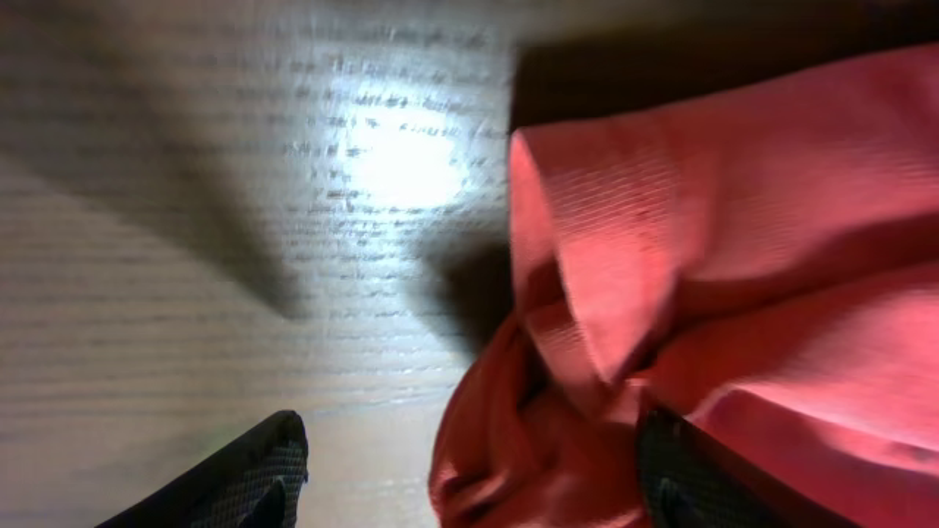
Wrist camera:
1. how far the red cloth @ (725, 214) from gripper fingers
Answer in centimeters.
6.2 cm
